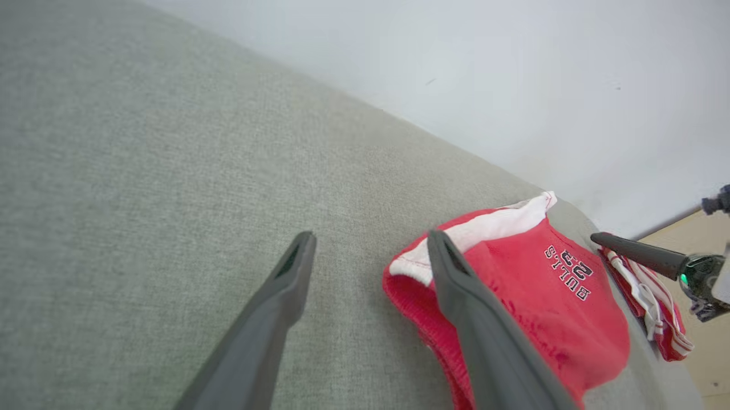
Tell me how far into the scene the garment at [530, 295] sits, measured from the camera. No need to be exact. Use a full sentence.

From where the picture was taken, the garment at [530, 295] is about 21 cm away.

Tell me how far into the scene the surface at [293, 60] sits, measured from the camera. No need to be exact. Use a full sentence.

From where the picture was taken, the surface at [293, 60] is about 46 cm away.

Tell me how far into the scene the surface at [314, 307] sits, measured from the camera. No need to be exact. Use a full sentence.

From where the picture was taken, the surface at [314, 307] is about 13 cm away.

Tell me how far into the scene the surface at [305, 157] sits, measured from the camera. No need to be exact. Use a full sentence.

From where the picture was taken, the surface at [305, 157] is about 19 cm away.

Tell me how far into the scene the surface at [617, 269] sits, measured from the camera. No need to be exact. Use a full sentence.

From where the picture was taken, the surface at [617, 269] is about 37 cm away.

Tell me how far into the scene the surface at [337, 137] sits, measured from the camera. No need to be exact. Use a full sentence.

From where the picture was taken, the surface at [337, 137] is about 23 cm away.

